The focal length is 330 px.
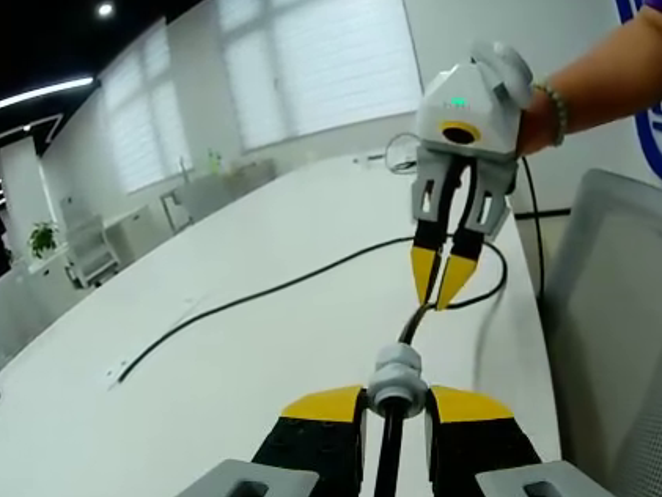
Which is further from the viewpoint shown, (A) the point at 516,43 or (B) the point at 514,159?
(A) the point at 516,43

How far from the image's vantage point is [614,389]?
0.18m

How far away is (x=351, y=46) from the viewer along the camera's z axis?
7.311 ft

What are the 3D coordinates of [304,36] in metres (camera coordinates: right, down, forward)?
(-0.295, -1.719, 2.335)

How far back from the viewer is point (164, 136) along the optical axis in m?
3.37

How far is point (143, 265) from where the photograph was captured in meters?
1.03

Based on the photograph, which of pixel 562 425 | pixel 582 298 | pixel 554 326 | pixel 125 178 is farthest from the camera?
pixel 125 178

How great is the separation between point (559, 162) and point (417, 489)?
2470 millimetres

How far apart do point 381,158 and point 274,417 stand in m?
1.56

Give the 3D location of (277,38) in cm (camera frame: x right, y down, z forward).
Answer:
(-53.9, -177.3, 242.5)

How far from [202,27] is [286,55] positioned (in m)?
1.17

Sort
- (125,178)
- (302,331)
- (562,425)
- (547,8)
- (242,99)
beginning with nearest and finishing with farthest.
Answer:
(562,425) < (302,331) < (547,8) < (242,99) < (125,178)

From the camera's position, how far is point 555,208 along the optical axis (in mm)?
2061

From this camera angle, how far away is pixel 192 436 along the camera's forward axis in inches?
11.90

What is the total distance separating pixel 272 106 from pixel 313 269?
2.48m

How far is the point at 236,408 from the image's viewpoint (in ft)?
1.09

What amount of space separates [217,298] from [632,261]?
2.112ft

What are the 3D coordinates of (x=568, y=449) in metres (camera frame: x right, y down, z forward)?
(0.190, 0.177, 0.189)

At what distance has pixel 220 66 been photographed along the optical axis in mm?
2746

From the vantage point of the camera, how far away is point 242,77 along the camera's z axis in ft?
8.86

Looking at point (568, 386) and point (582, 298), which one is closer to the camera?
point (568, 386)

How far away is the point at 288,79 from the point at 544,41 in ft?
6.70

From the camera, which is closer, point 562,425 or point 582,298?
point 562,425
